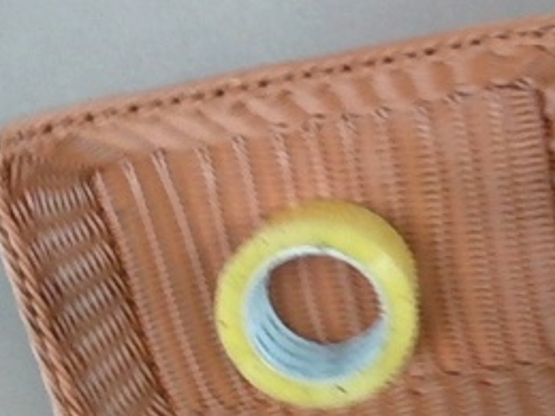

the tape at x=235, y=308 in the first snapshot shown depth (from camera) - 18.7 inches
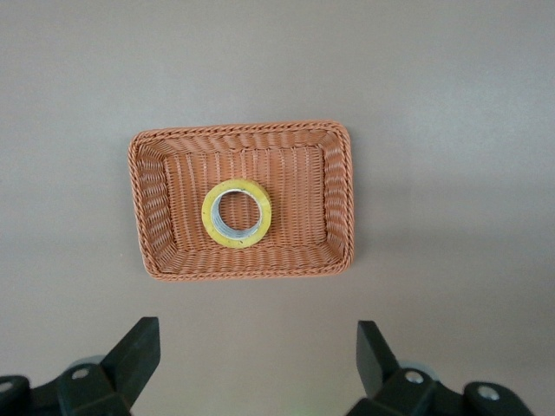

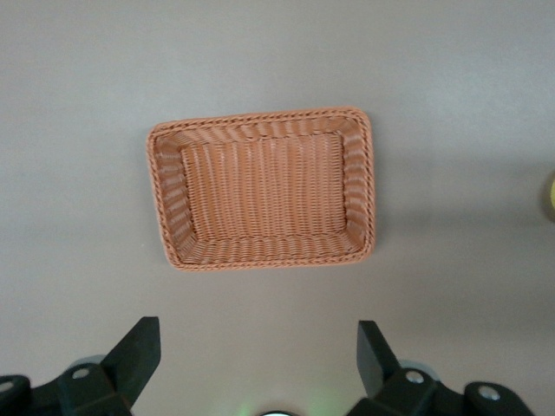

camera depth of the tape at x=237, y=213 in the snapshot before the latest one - 23.3 inches
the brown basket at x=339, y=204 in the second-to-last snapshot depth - 21.5 inches
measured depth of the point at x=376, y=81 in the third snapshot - 21.1 inches
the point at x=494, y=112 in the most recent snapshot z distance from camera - 21.2 inches
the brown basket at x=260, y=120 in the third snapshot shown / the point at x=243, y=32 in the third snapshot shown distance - 6.0 inches
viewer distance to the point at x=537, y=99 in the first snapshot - 18.1 inches
